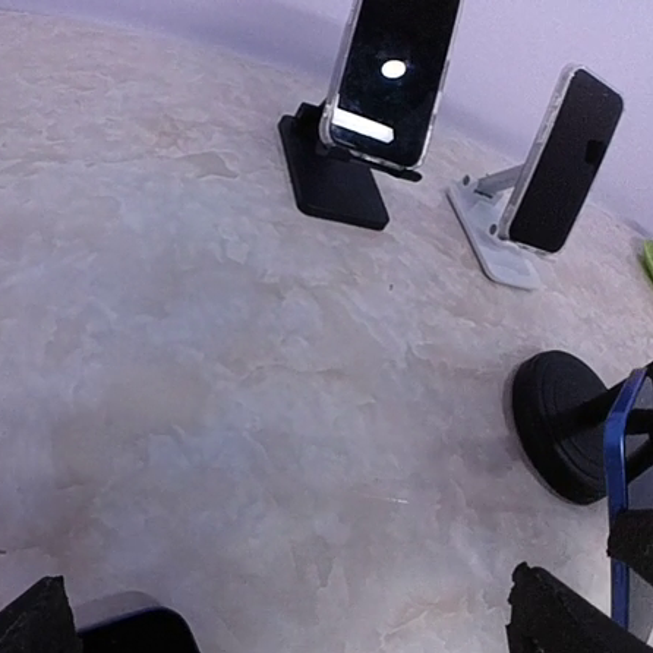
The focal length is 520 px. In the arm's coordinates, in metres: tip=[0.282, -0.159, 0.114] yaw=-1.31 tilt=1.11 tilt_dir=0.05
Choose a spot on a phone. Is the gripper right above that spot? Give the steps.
Phone: at (379, 110)
Spot straight below the gripper: (187, 636)
Gap right in the image ≈ 0.076 m
Gap up in the image ≈ 0.284 m
Image right, in the arm's axes = (cos(yaw), sin(yaw)) = (cos(-1.31), sin(-1.31)) = (0.258, -0.966)
Image up, in the arm's axes = (-sin(yaw), cos(yaw)) = (0.966, 0.258)
Move = gap right × image right + gap up × image up = 0.076 × (0.258, -0.966) + 0.284 × (0.966, 0.258) = (0.294, 0.000) m
Goal = tip + move = (0.282, -0.159) + (0.294, 0.000) = (0.576, -0.159) m
Distance to move = √(0.294² + 0.000²) = 0.294 m
Lined up (within 0.02 m)? 0.294 ≥ 0.02, so no
